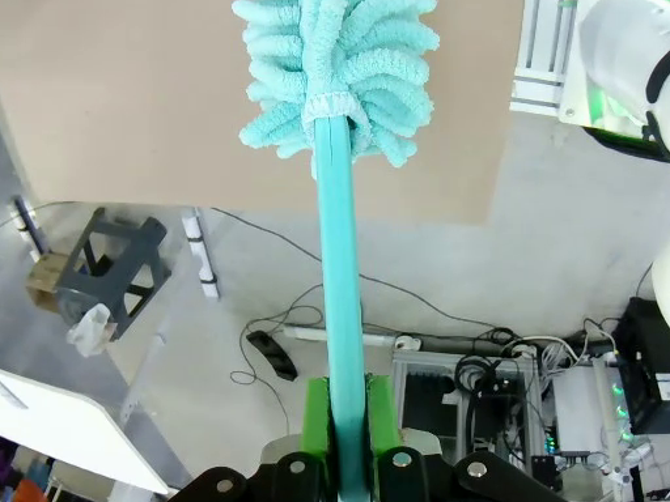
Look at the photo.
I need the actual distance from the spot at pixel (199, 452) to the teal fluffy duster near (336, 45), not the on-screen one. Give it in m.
3.64
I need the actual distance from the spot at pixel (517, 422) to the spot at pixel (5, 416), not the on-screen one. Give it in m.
1.86
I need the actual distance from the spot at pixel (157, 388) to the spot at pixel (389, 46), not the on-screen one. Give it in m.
2.95
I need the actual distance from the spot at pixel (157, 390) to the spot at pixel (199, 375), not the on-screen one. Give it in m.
0.45
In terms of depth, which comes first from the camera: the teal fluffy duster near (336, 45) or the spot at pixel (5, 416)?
teal fluffy duster near (336, 45)
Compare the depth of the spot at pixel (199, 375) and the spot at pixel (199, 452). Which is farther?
spot at pixel (199, 452)
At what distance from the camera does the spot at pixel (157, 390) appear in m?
2.71
